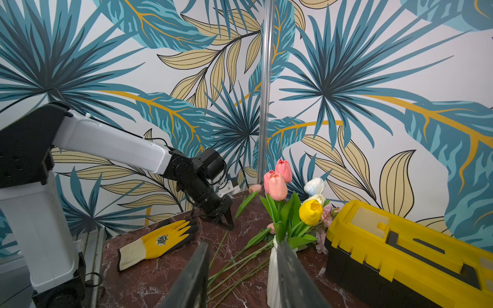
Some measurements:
Should you shift left or right to be lined up with the white vase? Answer: Right
how far ahead along the gripper direction is the pink tulip at (283, 168) Answer: 22.8 cm
left shift needed to align gripper with the bloom at (310, 209)? Answer: No
wrist cam says up or down from the gripper's centerline for the white vase? Answer: Down
How much lateral travel brings the tool tip in line with the pink tulip at (283, 168)? Answer: Right by 7.7 cm
Give the along-axis distance from the fingertip plane to the bloom at (310, 209). Answer: 14.4 cm
